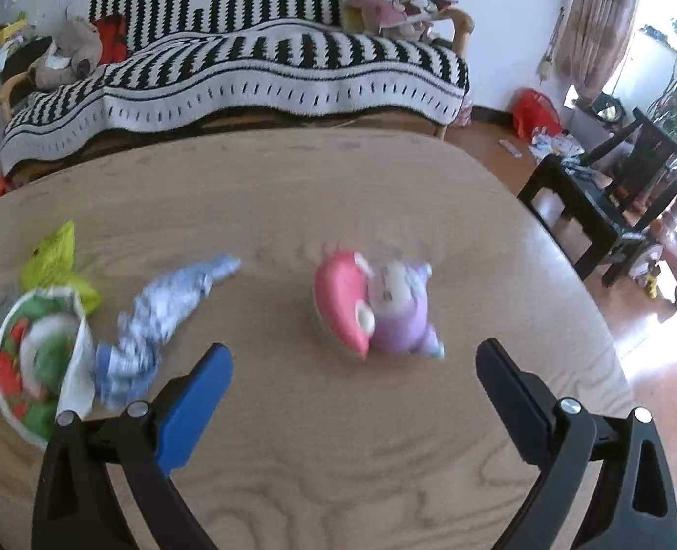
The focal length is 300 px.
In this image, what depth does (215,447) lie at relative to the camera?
5.20 inches

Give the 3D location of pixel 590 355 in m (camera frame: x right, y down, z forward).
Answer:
(0.202, 0.069, 0.174)

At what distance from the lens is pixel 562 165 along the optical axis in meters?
0.786

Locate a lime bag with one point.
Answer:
[56, 254]

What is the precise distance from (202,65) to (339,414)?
0.815m

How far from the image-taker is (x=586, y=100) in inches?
49.94

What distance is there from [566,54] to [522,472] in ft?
7.518

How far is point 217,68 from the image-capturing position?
579 mm

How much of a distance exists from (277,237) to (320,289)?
0.089 meters

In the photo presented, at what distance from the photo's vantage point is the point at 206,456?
12.8 centimetres

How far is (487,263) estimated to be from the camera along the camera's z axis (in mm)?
226

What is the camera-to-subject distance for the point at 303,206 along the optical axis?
9.83 inches

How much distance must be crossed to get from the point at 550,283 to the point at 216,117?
0.802 m

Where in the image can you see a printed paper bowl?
(36, 362)

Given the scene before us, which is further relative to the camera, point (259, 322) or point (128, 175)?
point (128, 175)

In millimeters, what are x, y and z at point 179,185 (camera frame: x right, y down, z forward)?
(-158, -86, 259)

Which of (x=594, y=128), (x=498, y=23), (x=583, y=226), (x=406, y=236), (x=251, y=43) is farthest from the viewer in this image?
(x=594, y=128)

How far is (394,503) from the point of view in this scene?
120 millimetres

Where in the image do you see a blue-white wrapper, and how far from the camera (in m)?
(158, 318), 0.152 m

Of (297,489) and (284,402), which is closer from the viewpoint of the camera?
(297,489)

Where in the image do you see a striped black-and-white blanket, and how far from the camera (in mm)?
(256,74), 609 mm
